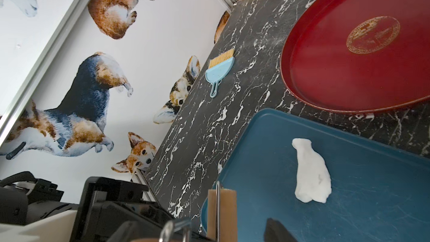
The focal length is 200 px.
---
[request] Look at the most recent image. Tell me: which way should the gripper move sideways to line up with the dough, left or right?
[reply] Right
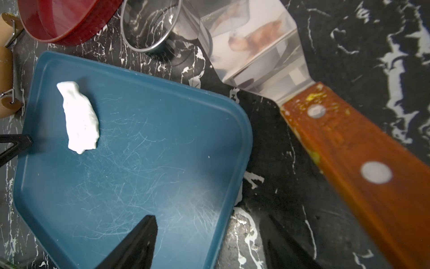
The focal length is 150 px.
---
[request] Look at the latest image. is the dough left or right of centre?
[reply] Left
